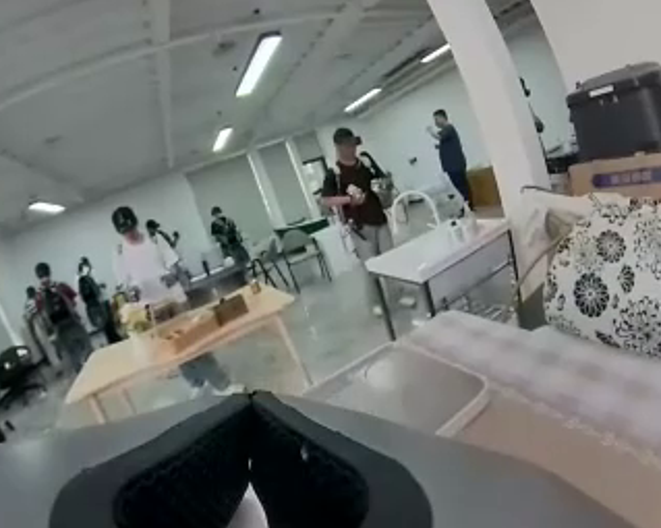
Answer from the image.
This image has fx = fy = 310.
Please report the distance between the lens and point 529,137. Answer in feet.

5.2

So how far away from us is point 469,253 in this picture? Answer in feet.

4.9

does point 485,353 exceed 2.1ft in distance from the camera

no

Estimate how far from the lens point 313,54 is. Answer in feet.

11.0

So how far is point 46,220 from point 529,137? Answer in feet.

17.4

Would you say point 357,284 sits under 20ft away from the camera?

yes

